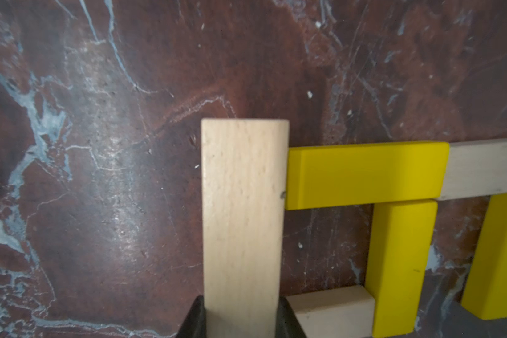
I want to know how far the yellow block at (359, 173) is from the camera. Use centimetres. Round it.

Roughly 11 centimetres

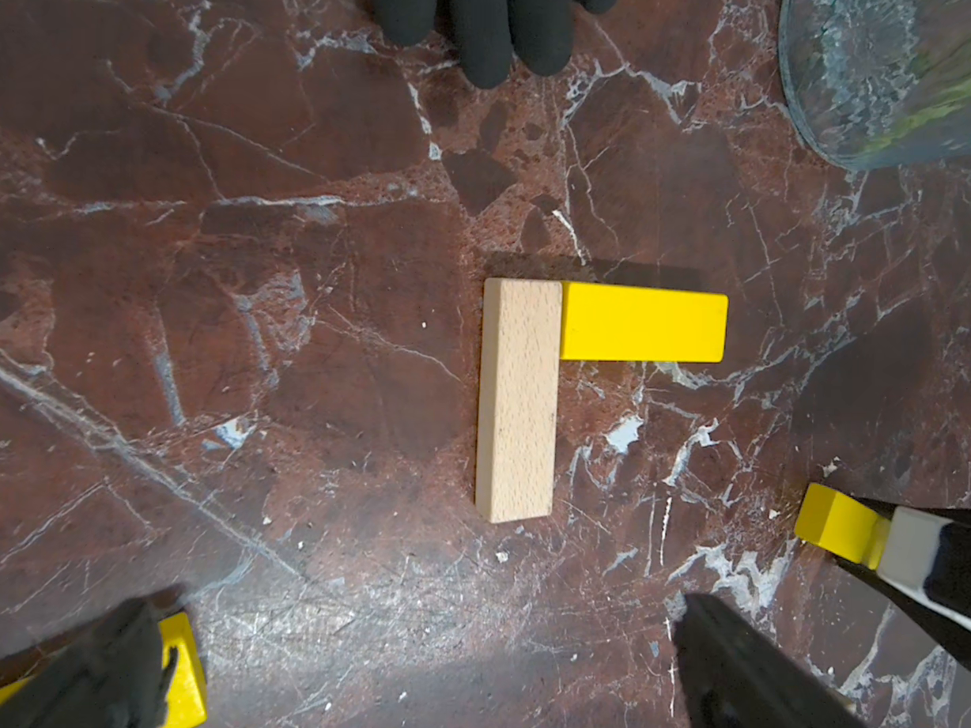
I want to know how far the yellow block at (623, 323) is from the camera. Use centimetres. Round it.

Roughly 22 centimetres

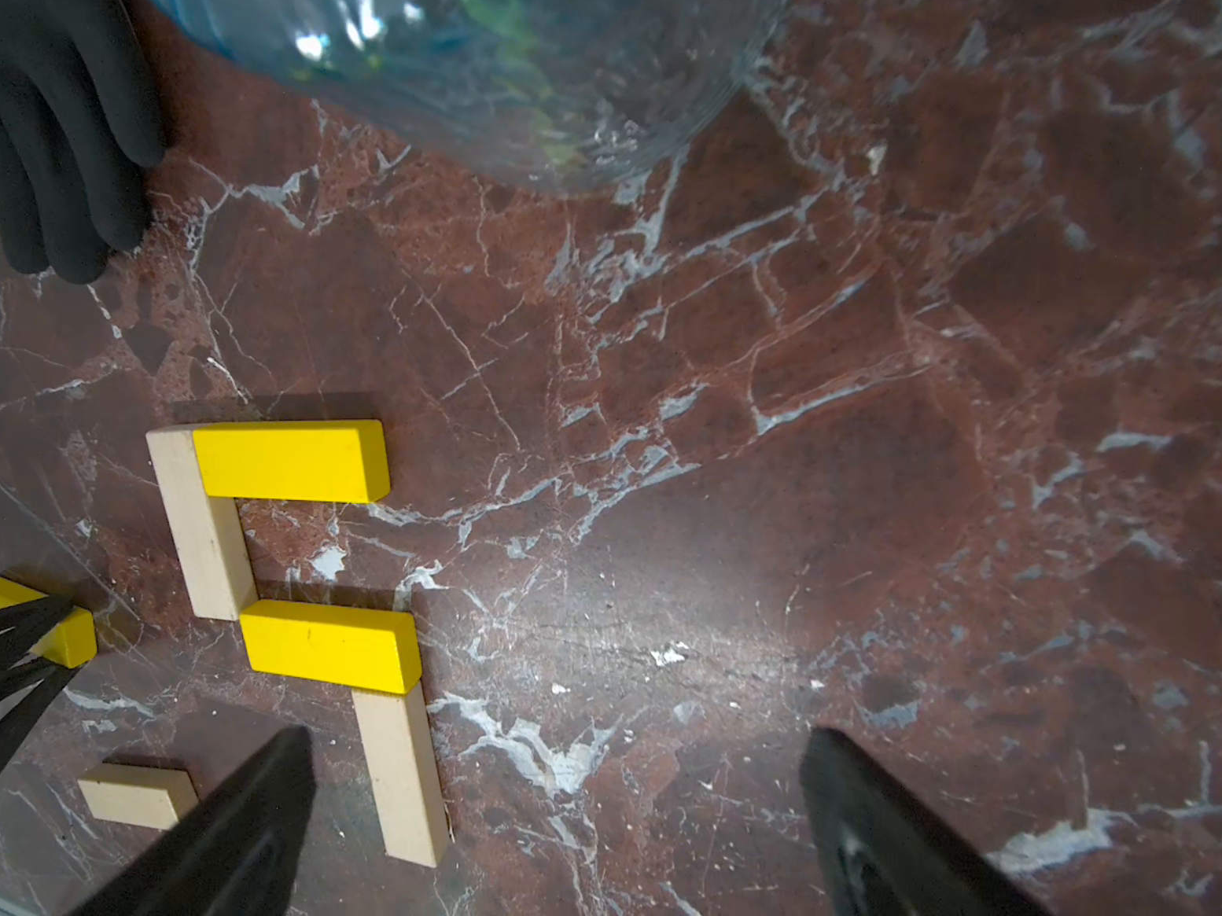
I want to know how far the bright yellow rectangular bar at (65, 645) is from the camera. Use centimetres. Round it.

Roughly 31 centimetres

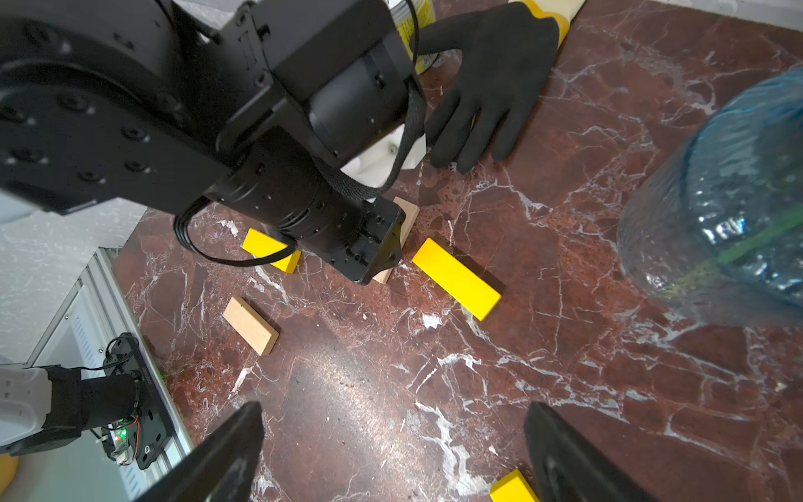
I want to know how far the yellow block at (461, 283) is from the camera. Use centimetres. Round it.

Roughly 28 centimetres

